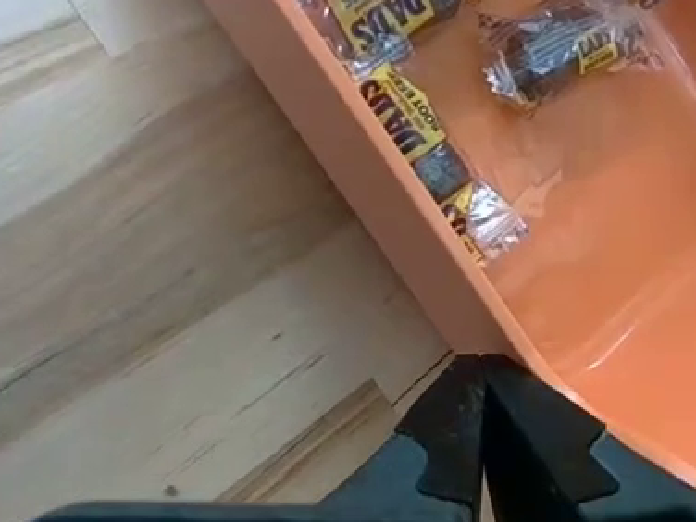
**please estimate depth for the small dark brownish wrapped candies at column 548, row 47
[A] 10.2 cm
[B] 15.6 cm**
B

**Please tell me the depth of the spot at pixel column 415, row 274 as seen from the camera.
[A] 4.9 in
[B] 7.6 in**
A

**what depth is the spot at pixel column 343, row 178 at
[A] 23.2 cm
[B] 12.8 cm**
B

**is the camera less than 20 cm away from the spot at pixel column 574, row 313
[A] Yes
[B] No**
A

